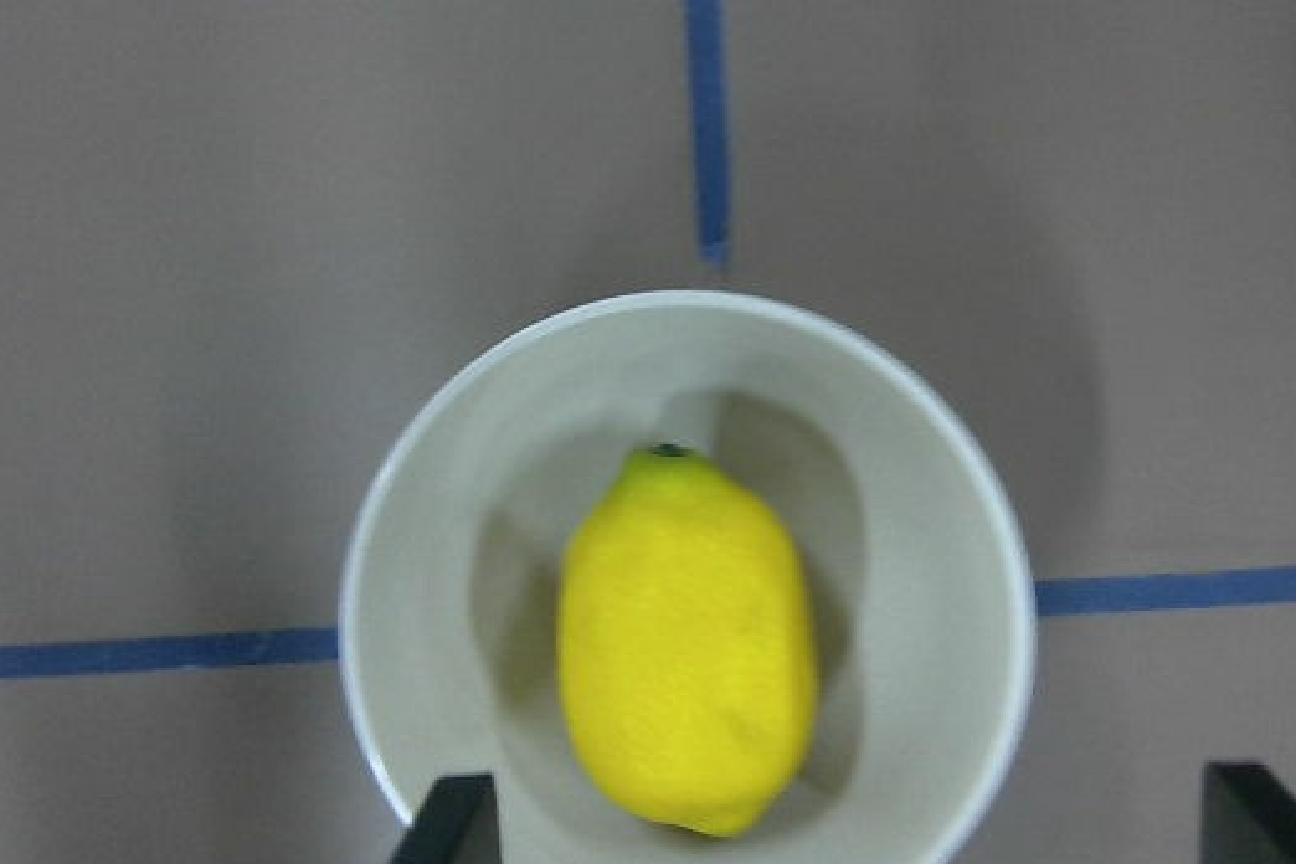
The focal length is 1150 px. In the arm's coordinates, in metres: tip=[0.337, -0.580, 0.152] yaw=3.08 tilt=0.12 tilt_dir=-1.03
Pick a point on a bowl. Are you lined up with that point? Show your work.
Bowl: at (887, 495)
Spot straight below the gripper: (842, 581)
Error right in the image ≈ 0.011 m
Error up in the image ≈ 0.025 m
Image right, in the arm's axes = (cos(yaw), sin(yaw)) = (cos(3.08), sin(3.08)) = (-0.998, 0.062)
Image up, in the arm's axes = (-sin(yaw), cos(yaw)) = (-0.062, -0.998)
Move = error right * image right + error up * image up = 0.011 * (-0.998, 0.062) + 0.025 * (-0.062, -0.998) = (-0.013, -0.024) m
New position = tip + move = (0.337, -0.580) + (-0.013, -0.024) = (0.324, -0.604) m
Distance to move = sqrt((-0.013)^2 + (-0.024)^2) = 0.027 m
Lined up (within 0.02 m)? 0.027 >= 0.02, so no
